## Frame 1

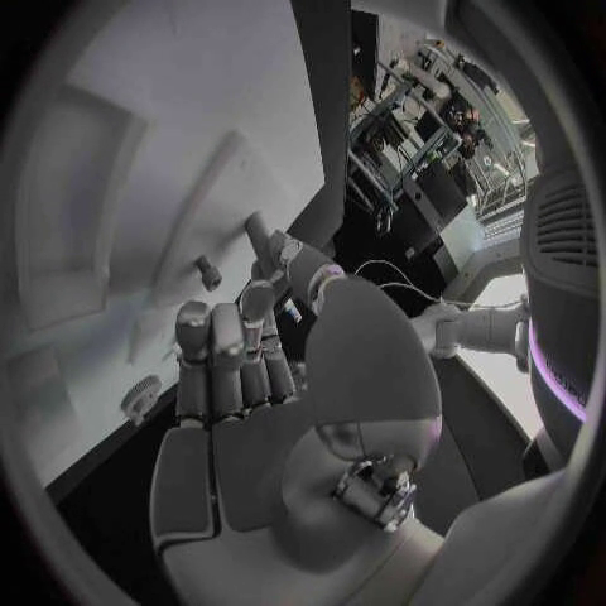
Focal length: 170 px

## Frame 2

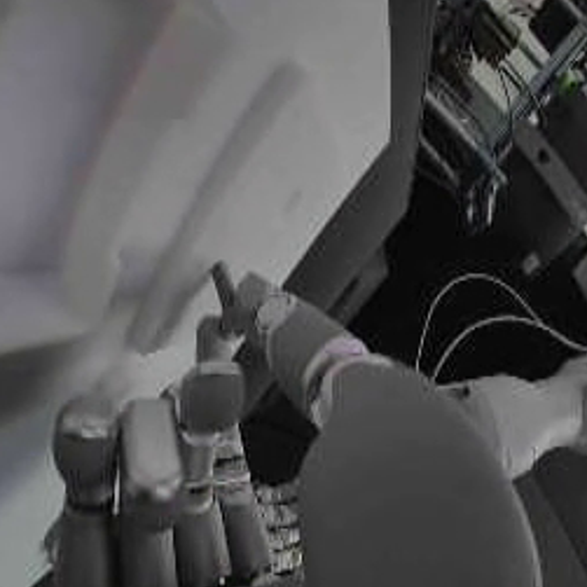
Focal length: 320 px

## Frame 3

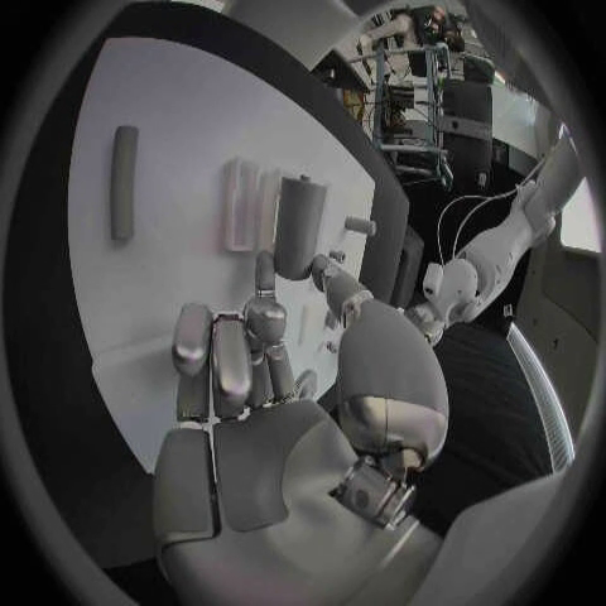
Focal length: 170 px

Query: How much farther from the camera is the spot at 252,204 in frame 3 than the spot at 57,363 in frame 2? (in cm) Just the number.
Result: 3.1
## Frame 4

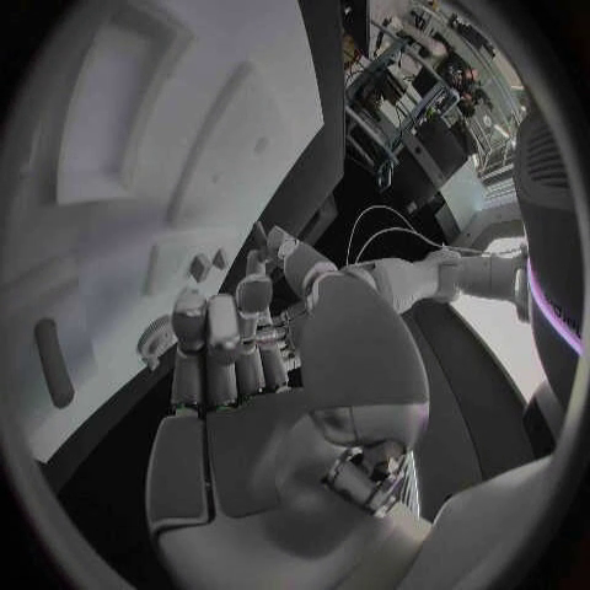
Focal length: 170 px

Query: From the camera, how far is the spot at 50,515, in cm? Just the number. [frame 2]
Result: 13.5
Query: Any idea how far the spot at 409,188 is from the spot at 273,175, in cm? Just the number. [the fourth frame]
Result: 112.5
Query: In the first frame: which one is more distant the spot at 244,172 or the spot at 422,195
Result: spot at 422,195
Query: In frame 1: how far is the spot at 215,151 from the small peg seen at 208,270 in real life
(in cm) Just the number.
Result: 6.4
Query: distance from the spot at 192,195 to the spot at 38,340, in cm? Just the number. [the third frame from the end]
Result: 6.4
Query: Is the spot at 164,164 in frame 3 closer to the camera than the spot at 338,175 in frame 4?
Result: Yes
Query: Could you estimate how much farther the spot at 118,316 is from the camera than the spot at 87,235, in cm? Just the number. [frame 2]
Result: 3.3
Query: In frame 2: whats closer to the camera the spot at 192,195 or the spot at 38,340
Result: spot at 38,340
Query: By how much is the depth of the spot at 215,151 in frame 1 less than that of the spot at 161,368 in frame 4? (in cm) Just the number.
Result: 21.7
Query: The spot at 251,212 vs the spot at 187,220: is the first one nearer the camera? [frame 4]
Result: No
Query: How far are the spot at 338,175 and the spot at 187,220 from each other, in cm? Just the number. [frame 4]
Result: 54.1
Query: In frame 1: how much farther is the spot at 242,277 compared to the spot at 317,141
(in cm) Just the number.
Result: 9.5
